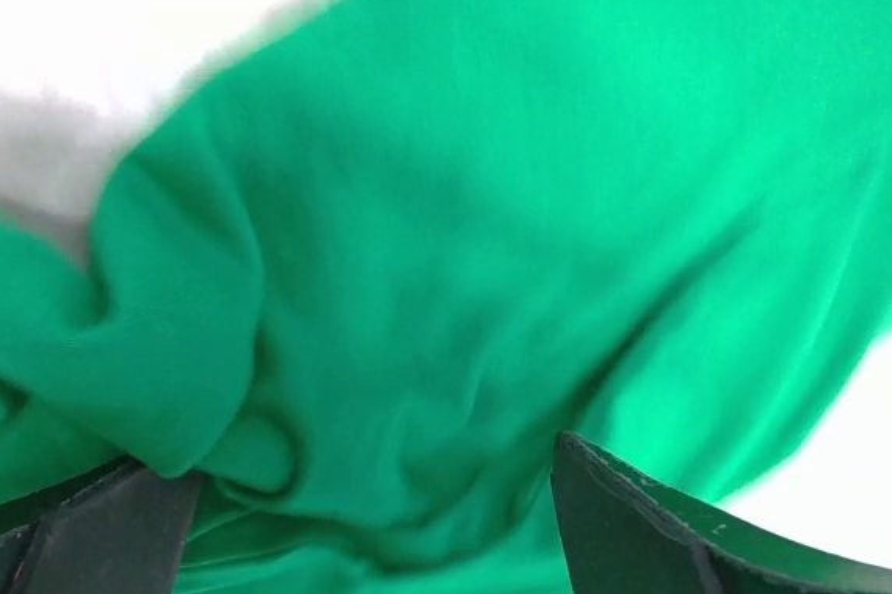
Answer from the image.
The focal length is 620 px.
(1) am i left of the bright green cloth t-shirt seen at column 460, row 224
Yes or no?
Solution: yes
(2) How far must you still advance to be level with the bright green cloth t-shirt? I need it in mm. Spell it out.
Solution: thirty-five millimetres
